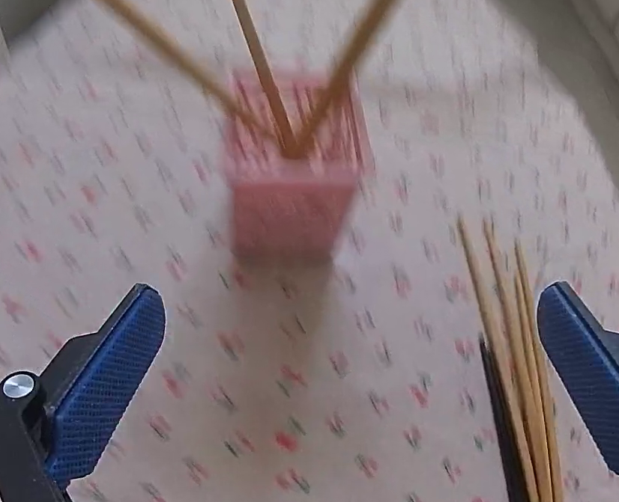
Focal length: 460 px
| point-to-point distance the pink slotted holder @ (291, 198)–the cherry-print tablecloth @ (52, 198) | 19 cm |
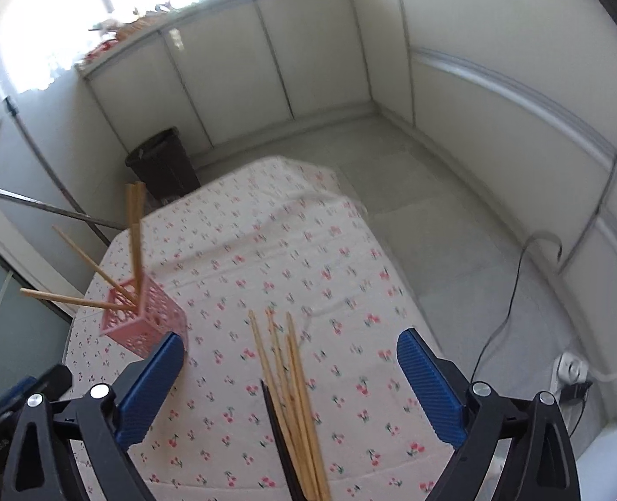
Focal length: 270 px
| point-to-point distance the spot at pixel (152, 209)–the dark bin @ (162, 164) | 19 cm |
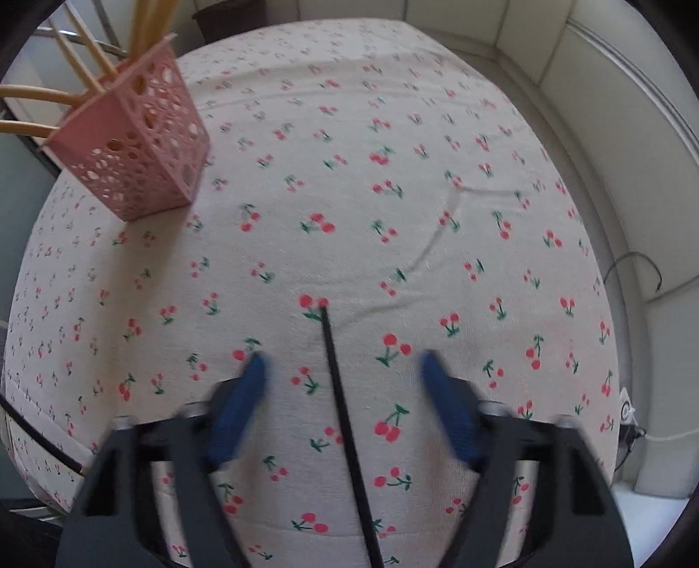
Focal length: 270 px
| point-to-point distance the cherry-print tablecloth @ (393, 131)–the black chopstick @ (345, 420) | 18 cm |
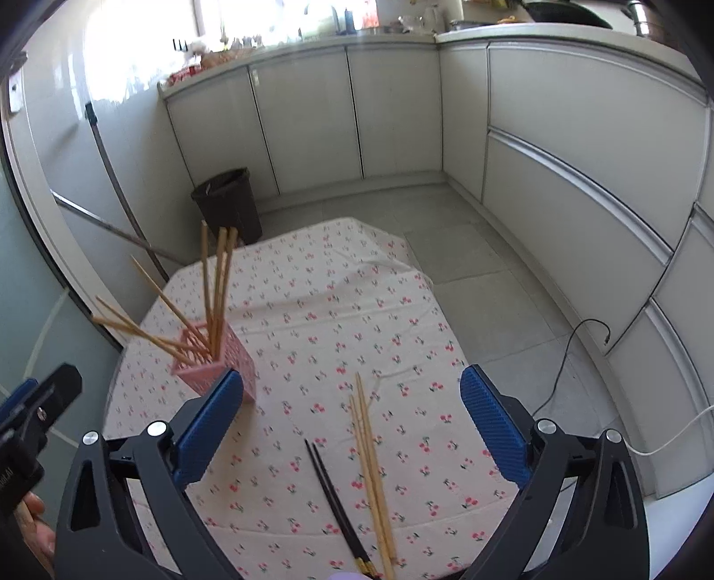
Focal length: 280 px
| point-to-point distance the spot at pixel (149, 336)–the spot at pixel (352, 162) | 113 cm |
